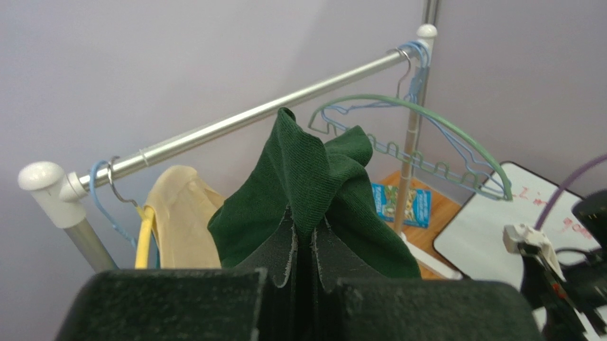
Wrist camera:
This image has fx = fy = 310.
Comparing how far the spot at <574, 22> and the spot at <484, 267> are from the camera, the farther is the spot at <484, 267>.
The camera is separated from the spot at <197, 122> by 23 inches.
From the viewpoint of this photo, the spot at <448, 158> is 38 inches away.
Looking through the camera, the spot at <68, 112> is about 18 inches away.
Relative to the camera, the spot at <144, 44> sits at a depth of 19 inches.
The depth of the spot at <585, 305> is 15 inches.
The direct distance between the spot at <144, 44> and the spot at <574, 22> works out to 30 inches.
